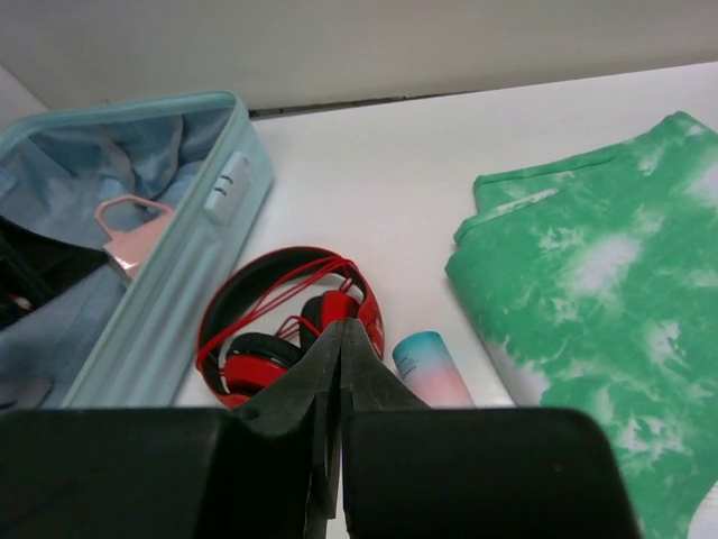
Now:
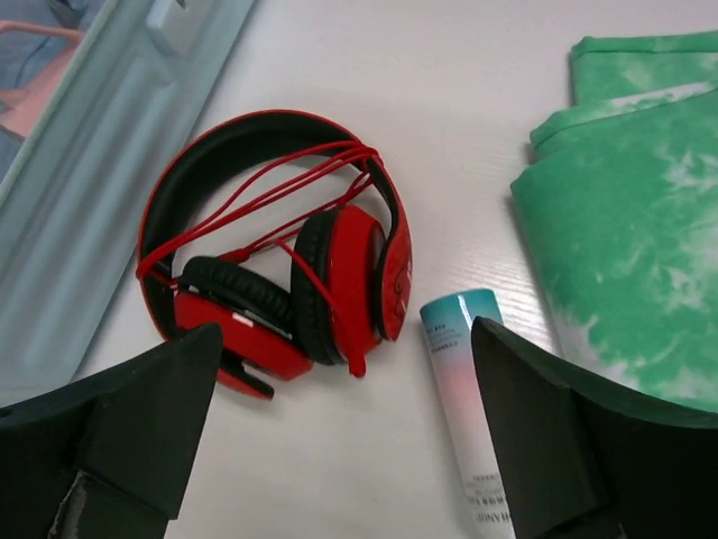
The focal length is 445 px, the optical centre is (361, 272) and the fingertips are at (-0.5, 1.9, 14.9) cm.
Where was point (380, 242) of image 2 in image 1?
[356, 309]
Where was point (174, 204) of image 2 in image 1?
[222, 312]
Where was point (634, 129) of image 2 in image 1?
[513, 221]
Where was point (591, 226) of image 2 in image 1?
[495, 280]
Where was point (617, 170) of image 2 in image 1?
[506, 245]
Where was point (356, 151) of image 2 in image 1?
[337, 261]
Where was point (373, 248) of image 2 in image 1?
[349, 310]
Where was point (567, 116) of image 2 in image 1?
[471, 220]
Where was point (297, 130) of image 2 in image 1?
[301, 257]
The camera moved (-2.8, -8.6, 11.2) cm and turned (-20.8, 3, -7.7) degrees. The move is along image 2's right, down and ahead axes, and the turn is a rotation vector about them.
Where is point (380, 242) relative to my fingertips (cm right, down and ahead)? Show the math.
Match in image 1: (356, 309)
Lens distortion: small
Corrected for the turn = (356, 309) rotated by (20.8, -3, 7.7) degrees = (338, 142)
Parallax in y = 142 - 242 = -100 px
Pixels from centre = 142 - 272 = -130 px
Depth = (focal length * move down - pixels from centre * move ahead) / parallax = (445 * (-8.6) - (-130) * 11.2) / (-100) = (-3827 - (-1456)) / (-100) = -2371 / (-100) = 23.7 cm
Right of the camera = (x - centre x) * depth / focal length = (380 - 361) * 23.7 / 445 = 1.0 cm
Down from the camera = (y - centre y) * depth / focal length = (242 - 272) * 23.7 / 445 = -1.6 cm
From the fingertips = (right, down, depth) - fingertips = (1.0, -1.6, 23.7) - (-0.5, 1.9, 14.9) = (1.5, -3.5, 8.8) cm
Would closing now pinch that exact spot? no
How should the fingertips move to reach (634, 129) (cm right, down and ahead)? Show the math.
Match in image 1: (513, 221)
Lens distortion: small
Corrected for the turn = (513, 221) rotated by (20.8, -3, 7.7) degrees = (519, 68)
Parallax in x = 519 - 634 = -115 px
Pixels from centre = 519 - 361 = 158 px
Depth = (focal length * move right - pixels from centre * move ahead) / parallax = (445 * (-2.8) - 158 * 11.2) / (-115) = (-1246 - 1769.6) / (-115) = -3015.6 / (-115) = 26.2 cm
Right of the camera ~ 16.3 cm
Down from the camera ~ -8.6 cm
From the fingertips = (right, down, depth) - fingertips = (16.3, -8.6, 26.2) - (-0.5, 1.9, 14.9) = (16.8, -10.5, 11.3) cm
Would closing now pinch that exact spot? no
